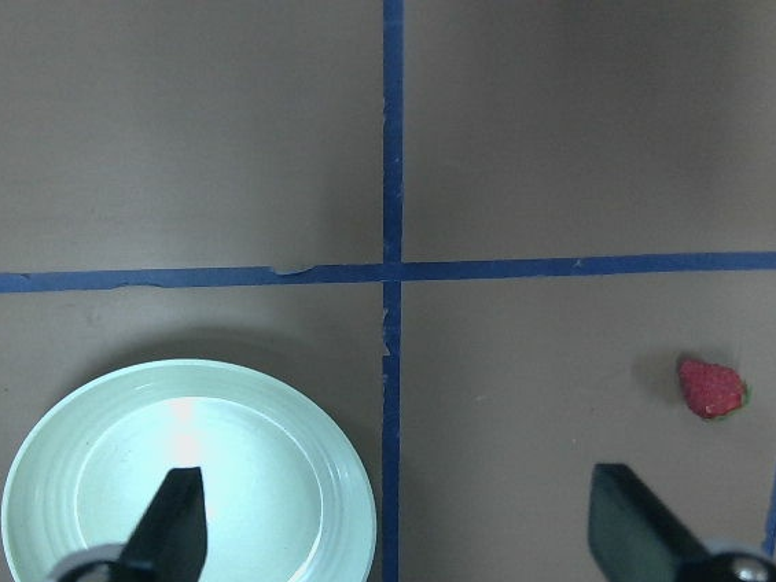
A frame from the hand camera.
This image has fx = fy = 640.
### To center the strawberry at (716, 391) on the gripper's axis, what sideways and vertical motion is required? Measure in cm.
It's 18.0 cm to the right and 3.3 cm down in the gripper's frame.

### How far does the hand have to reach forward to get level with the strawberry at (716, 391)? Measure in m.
0.183 m from the fingertips.

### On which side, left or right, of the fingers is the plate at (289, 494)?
left

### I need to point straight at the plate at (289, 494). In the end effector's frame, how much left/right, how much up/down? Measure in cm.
To center the plate at (289, 494) on the tool axis, the gripper moves 5.0 cm to the left and 9.5 cm down.

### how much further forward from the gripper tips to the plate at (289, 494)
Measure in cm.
Still 18.5 cm.

